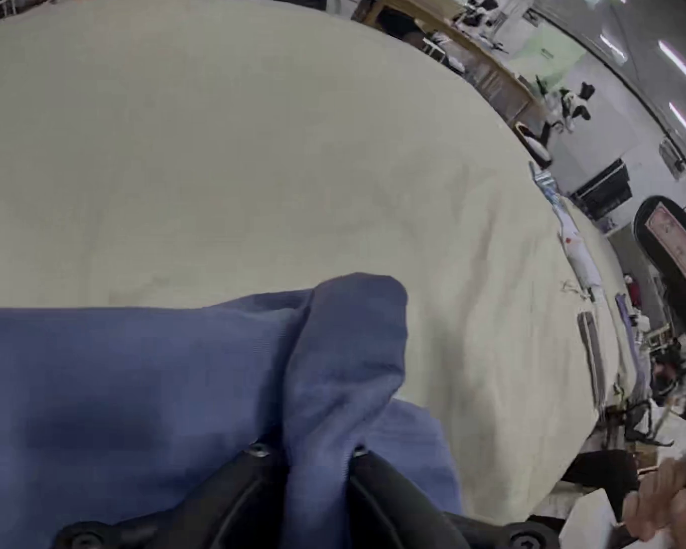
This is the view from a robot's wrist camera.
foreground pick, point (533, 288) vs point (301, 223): point (301, 223)
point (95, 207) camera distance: 11.7 cm
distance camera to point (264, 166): 18.7 cm
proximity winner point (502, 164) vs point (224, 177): point (224, 177)
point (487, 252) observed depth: 28.0 cm
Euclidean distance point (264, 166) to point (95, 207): 11.4 cm
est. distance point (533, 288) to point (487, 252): 10.0 cm
